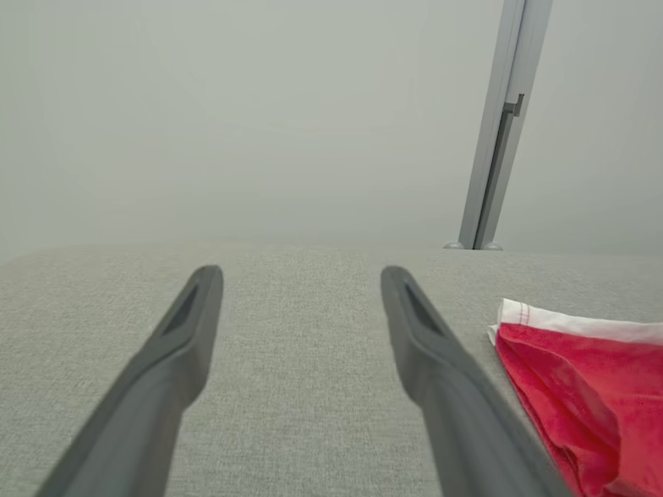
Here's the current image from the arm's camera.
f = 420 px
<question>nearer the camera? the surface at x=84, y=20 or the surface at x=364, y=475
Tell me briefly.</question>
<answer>Looks like the surface at x=364, y=475.</answer>
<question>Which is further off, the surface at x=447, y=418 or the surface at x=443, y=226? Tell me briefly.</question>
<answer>The surface at x=443, y=226, it's more distant.</answer>
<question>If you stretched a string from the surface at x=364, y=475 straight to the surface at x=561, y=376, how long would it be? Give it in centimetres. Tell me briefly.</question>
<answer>Estimated: 13.2 cm.</answer>
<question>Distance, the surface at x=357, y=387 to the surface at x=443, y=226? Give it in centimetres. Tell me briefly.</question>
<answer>Close to 53.3 cm.</answer>
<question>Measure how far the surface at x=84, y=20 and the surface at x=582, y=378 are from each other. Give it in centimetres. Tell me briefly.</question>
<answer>76.6 cm</answer>
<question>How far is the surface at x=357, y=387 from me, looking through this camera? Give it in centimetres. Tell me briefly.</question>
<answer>26.1 cm or so.</answer>
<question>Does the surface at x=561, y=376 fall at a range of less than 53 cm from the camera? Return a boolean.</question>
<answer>True</answer>
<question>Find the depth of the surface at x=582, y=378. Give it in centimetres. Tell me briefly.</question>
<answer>Somewhere near 23.5 cm.</answer>
